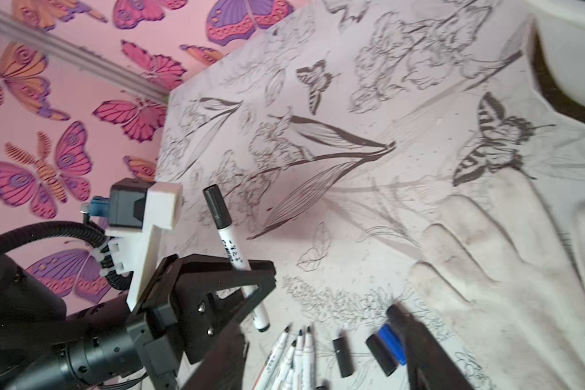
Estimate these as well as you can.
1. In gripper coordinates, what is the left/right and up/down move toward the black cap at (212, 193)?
9.4 cm left and 3.6 cm down
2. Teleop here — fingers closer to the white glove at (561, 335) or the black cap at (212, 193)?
black cap
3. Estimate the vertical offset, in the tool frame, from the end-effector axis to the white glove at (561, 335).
10.6 cm down
